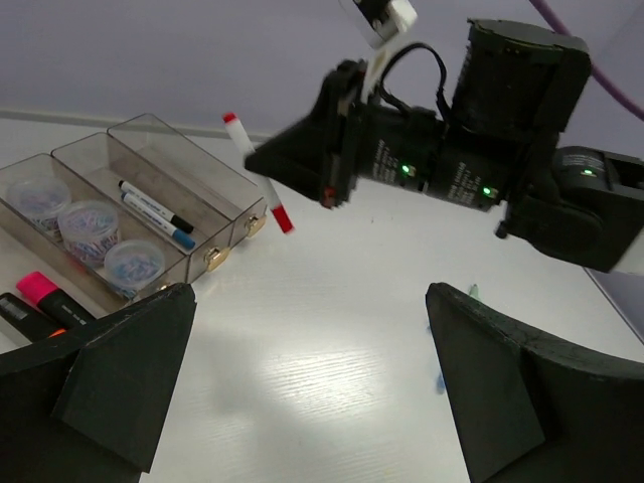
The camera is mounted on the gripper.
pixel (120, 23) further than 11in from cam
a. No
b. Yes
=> b
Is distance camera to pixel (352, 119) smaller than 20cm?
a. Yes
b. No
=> b
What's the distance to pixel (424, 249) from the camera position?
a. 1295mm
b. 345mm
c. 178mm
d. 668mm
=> d
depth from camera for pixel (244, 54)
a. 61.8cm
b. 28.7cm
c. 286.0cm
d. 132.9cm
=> a
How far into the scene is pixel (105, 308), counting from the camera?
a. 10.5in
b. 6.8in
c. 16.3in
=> c
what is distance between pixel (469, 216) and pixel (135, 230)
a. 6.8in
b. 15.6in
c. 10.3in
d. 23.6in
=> d
